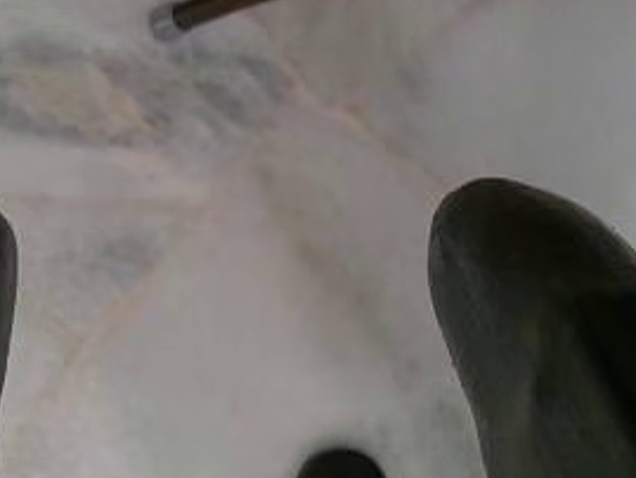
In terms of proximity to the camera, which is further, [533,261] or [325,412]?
[325,412]

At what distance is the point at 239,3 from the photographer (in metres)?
0.65

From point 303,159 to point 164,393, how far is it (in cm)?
19.2

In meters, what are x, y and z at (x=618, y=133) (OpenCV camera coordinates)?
(0.209, -0.076, 0.720)

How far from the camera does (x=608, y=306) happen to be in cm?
7.7

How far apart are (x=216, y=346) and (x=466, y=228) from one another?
22.87 inches

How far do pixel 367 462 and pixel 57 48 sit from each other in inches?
14.51

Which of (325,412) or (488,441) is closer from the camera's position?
(488,441)

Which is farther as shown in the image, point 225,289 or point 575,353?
point 225,289

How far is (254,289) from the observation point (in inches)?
26.64

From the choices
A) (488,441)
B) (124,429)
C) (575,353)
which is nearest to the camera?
(575,353)

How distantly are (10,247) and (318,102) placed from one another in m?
0.61

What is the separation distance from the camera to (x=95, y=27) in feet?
2.29

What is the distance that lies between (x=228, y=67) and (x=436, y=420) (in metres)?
0.29

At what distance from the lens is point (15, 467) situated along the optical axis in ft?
2.12

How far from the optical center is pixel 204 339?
0.67 metres

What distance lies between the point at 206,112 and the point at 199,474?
0.25m

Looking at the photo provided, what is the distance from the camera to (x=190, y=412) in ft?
2.17

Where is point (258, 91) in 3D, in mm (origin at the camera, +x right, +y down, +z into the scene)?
(-44, -107, 698)

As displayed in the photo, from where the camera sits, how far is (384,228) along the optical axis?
2.267 ft

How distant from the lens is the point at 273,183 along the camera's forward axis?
0.69 meters

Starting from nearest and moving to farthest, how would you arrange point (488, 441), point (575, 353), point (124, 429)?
point (575, 353)
point (488, 441)
point (124, 429)

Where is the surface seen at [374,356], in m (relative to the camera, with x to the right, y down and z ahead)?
(0.036, 0.080, 0.677)
